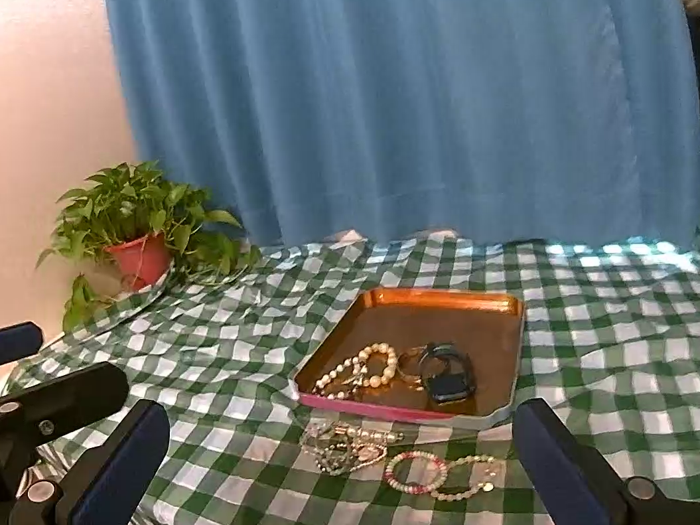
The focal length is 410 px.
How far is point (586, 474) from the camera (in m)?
0.070
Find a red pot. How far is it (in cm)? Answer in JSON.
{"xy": [142, 259], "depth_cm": 79.1}
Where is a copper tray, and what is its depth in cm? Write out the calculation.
Pixel: (485, 324)
Edges: (317, 349), (519, 360)
Size in pixels = √((519 - 317)² + (360 - 349)²) = 202 px
Physical size ≈ 25.7 cm
Distance = focal length · physical size / size in pixels = 410 · 25.7 / 202 = 52.2 cm
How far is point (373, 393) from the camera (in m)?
0.454
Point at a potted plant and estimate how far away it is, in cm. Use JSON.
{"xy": [139, 220], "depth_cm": 80.5}
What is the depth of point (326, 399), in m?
0.433
